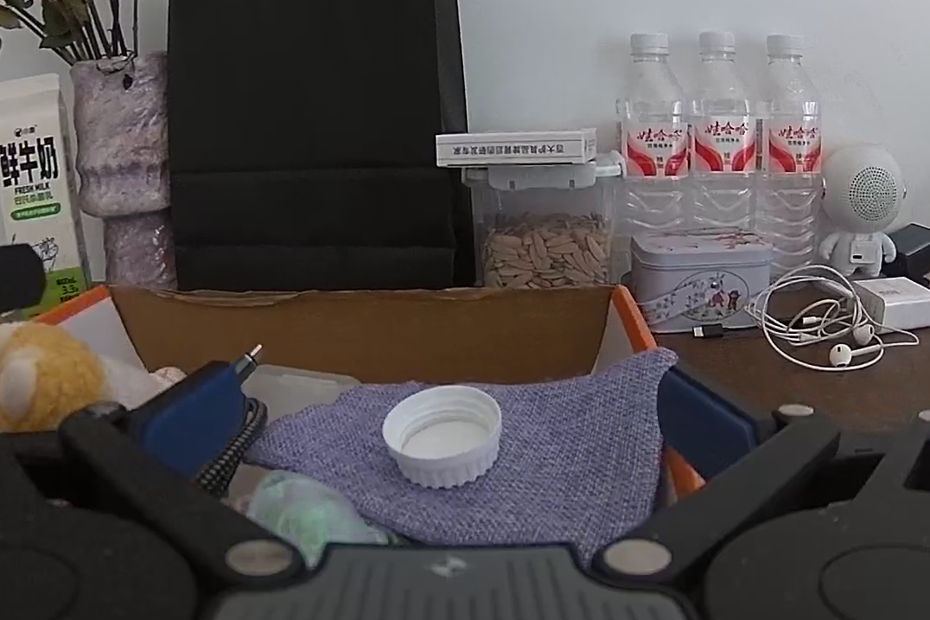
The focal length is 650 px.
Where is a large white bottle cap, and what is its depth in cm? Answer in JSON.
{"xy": [438, 433], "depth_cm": 21.5}
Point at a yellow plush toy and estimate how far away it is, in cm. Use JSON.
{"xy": [44, 375], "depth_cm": 20.8}
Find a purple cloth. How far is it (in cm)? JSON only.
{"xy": [577, 464], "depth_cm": 19.8}
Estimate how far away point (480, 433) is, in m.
0.210
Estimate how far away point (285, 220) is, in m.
0.525
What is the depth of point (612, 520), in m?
0.168
